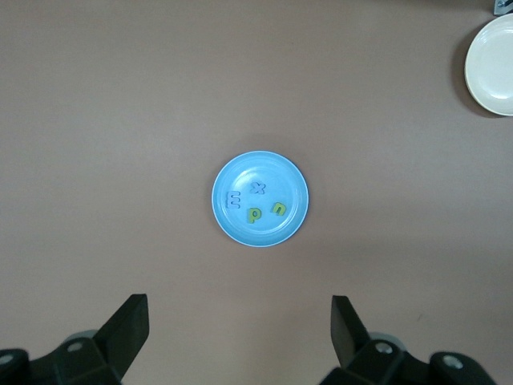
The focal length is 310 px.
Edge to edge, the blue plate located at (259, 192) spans 20.0 centimeters.
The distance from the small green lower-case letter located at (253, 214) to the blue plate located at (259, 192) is 4.9 centimeters.
